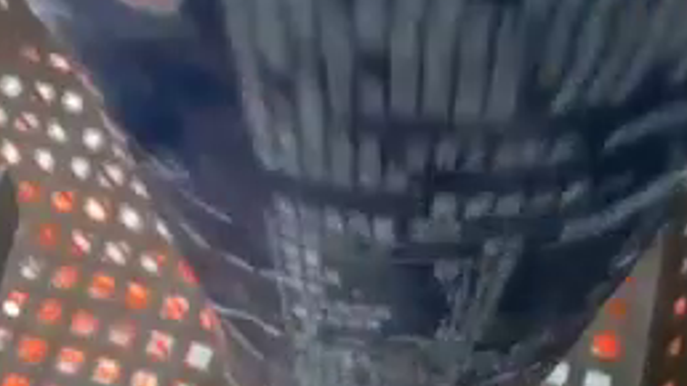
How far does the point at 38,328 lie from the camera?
245mm

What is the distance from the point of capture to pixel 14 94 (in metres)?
0.279

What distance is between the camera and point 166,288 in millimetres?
251

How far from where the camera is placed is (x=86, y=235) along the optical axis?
10.17 inches

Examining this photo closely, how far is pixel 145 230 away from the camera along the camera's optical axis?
0.258 metres

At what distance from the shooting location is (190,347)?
0.797 ft

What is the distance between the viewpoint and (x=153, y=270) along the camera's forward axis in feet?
0.832

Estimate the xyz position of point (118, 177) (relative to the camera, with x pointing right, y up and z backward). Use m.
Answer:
(-0.070, 0.005, -0.265)

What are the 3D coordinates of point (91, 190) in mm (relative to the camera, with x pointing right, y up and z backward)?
(-78, 1, -264)

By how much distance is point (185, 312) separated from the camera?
9.72 inches
